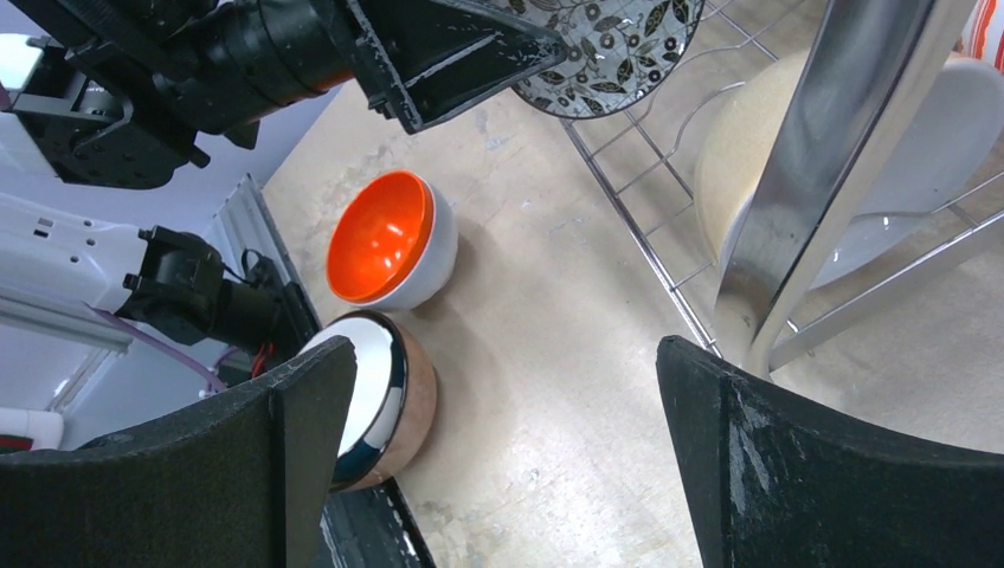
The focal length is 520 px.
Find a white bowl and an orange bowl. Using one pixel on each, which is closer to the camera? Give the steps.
White bowl: at (423, 283), depth ≈ 38.8 cm
Orange bowl: at (378, 243), depth ≈ 43.4 cm
Comparison: 38.8 < 43.4
Answer: white bowl
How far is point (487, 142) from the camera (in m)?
0.480
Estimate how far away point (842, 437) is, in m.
0.075
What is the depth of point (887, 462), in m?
0.060
